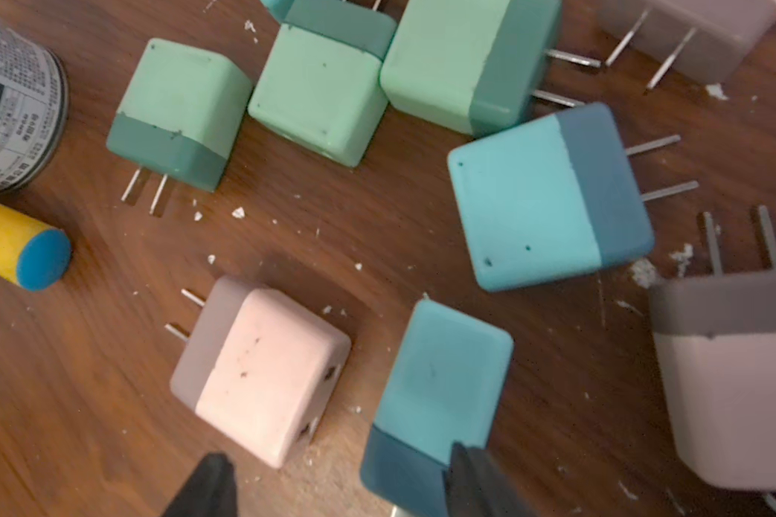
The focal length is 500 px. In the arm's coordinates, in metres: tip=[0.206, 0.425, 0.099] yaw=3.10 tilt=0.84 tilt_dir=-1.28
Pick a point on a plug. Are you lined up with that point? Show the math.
Plug: pixel (260, 363)
Going straight down, the gripper lands at: (384, 453)
Error right in the picture ≈ -0.041 m
Error up in the picture ≈ 0.021 m
Picture right, in the arm's axes = (cos(yaw), sin(yaw)) = (cos(3.10), sin(3.10)) = (-0.999, 0.042)
Picture up, in the arm's axes = (-sin(yaw), cos(yaw)) = (-0.042, -0.999)
Move = error right × picture right + error up × picture up = -0.041 × (-0.999, 0.042) + 0.021 × (-0.042, -0.999) = (0.040, -0.023) m
New position = tip + move = (0.206, 0.425) + (0.040, -0.023) = (0.246, 0.402) m
Distance to move = √(0.040² + (-0.023)²) = 0.046 m
Lined up (within 0.02 m)? 0.046 ≥ 0.02, so no
